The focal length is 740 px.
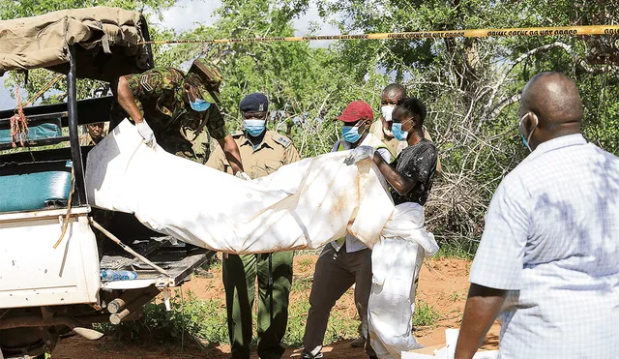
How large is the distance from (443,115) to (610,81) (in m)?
2.01

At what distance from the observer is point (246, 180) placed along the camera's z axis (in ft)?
16.1

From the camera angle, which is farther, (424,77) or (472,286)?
(424,77)

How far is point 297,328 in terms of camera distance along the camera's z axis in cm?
674

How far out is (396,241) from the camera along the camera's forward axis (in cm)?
439

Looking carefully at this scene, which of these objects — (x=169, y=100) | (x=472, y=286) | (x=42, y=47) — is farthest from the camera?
(x=169, y=100)

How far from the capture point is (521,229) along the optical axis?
2.25 meters

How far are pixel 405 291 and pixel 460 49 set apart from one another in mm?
7195

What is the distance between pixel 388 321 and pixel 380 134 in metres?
2.23

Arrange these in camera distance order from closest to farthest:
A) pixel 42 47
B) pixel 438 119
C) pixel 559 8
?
pixel 42 47, pixel 559 8, pixel 438 119

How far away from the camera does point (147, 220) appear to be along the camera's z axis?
4.27m

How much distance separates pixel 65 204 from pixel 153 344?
2693 millimetres

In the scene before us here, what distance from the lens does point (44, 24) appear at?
3.99 m

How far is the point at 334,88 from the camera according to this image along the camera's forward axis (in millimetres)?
10680

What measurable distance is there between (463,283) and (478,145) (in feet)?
6.32

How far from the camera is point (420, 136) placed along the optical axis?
459 cm

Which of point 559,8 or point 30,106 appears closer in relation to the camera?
point 30,106

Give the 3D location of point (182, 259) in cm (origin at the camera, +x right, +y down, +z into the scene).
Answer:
(-83, 52, 487)

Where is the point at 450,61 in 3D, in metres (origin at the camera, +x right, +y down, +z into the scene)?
(1.91, -1.60, 10.13)

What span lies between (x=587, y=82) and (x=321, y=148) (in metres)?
3.34

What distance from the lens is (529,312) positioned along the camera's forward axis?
2.31 m

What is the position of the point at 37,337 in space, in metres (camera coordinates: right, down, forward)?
(-1.66, 0.96, 4.54)

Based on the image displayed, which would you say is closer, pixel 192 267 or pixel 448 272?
pixel 192 267
